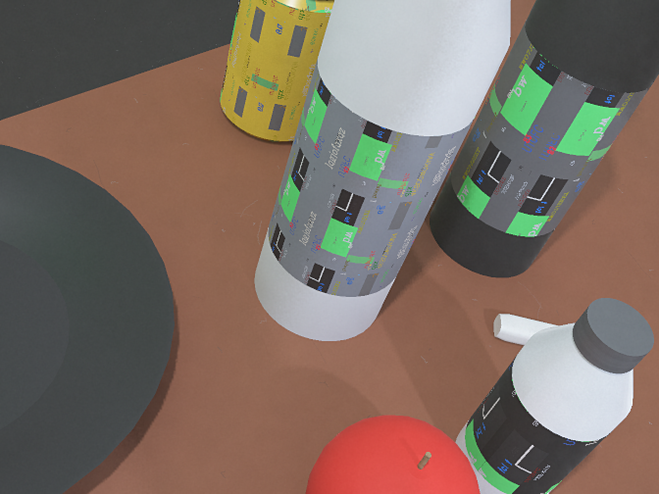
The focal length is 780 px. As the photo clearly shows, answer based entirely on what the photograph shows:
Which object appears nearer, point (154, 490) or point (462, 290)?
point (154, 490)

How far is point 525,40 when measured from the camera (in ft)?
1.369

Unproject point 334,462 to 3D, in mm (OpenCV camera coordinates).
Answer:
(2, 89, 323)

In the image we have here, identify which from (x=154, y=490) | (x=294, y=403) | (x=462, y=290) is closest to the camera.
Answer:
(x=154, y=490)

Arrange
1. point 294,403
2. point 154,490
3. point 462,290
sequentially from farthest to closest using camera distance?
point 462,290, point 294,403, point 154,490

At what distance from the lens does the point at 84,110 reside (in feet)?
1.679

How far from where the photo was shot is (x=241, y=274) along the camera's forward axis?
452 millimetres

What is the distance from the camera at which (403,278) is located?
1.585ft

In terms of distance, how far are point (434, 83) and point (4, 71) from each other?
1.636 meters

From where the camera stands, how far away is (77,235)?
424 millimetres

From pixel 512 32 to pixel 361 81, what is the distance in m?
0.468

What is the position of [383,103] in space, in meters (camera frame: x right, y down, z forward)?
(0.022, -0.059, 0.320)

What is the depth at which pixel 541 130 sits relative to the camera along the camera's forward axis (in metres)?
0.423

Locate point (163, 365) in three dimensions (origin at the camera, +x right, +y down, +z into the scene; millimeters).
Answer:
(-78, 56, 370)

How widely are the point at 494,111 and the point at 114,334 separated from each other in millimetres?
241

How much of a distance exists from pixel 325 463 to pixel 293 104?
0.260 m

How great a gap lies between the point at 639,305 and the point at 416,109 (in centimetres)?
28.4

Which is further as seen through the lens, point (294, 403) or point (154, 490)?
point (294, 403)

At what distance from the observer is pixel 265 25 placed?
47.3 cm

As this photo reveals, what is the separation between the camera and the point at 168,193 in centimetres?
48.0

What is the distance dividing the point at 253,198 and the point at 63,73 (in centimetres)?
143.6

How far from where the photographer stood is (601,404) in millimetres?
330
